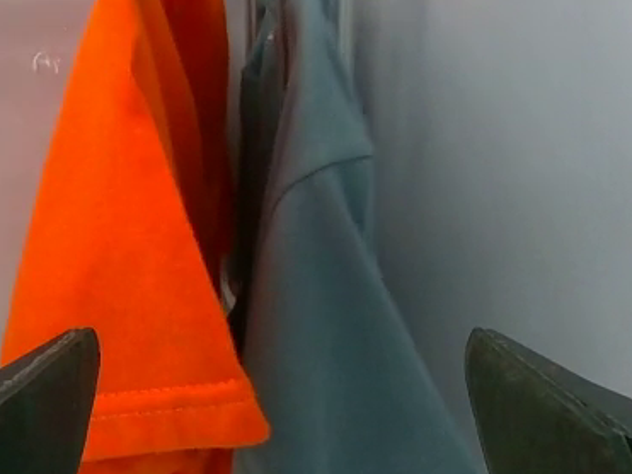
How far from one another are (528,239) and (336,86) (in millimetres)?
194

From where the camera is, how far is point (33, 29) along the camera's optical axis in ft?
1.704

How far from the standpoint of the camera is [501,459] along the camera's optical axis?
12.6cm

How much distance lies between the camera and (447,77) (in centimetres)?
40.2

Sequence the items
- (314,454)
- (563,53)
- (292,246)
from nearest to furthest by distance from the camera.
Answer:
(292,246) < (314,454) < (563,53)

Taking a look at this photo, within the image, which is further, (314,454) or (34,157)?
(34,157)

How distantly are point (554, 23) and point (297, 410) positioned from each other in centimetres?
22.2

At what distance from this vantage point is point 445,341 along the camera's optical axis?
46.4 cm

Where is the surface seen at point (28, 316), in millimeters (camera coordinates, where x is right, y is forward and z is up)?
(-84, 189, -23)

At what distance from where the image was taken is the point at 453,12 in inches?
15.18

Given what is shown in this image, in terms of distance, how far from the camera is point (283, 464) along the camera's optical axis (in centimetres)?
23.7

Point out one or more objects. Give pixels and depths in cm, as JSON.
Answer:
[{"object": "grey shirt", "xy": [334, 336], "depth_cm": 22.3}]

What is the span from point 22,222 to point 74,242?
44.6 centimetres

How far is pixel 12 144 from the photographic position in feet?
1.807

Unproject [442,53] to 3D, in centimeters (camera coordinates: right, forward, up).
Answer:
(7.4, 40.2, 10.8)

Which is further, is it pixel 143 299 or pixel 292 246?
pixel 292 246

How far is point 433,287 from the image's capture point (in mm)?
464

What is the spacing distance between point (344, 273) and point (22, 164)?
17.31 inches
